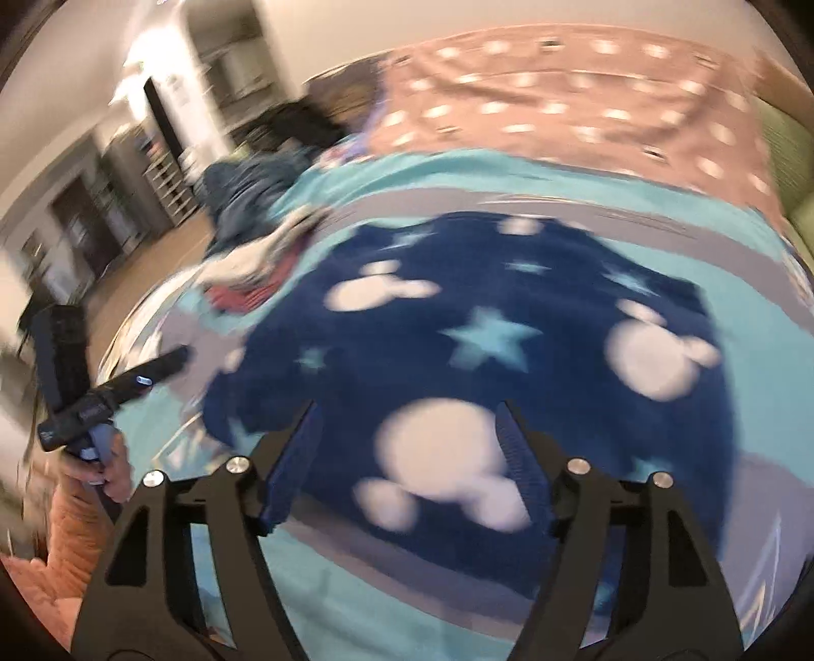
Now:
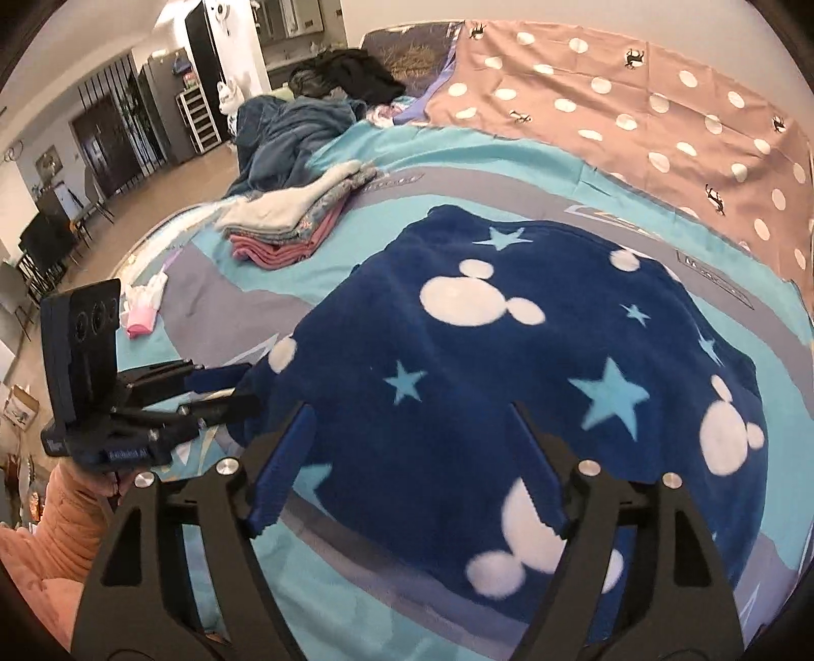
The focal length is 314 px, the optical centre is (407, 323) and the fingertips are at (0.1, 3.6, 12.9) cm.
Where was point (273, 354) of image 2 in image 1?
[227, 362]
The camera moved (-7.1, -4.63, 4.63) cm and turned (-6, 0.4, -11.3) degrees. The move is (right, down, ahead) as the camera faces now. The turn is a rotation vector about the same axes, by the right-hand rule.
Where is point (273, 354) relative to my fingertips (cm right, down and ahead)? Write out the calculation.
Match in image 1: (227, 362)
Lens distortion: large, but it has little effect on this depth
Corrected for the turn = (227, 362) rotated by (6, -0.4, 11.3) degrees = (223, 293)
Disparity in y = 293 - 354 = -61 px
Pixels from centre = 293 - 323 = -30 px
Depth = (focal length × move down - pixels from centre × move ahead) / disparity = (314 × (-4.63) - (-30) × 4.63) / (-61) = (-1453.82 - (-138.9)) / (-61) = -1314.92 / (-61) = 21.6 cm
Right of the camera ≈ -9.8 cm
Down from the camera ≈ 2.3 cm
Offset = (right, down, depth) - fingertips = (-9.8, 2.3, 21.6) - (0.1, 3.6, 12.9) = (-9.9, -1.3, 8.7) cm
Between the fingers? no
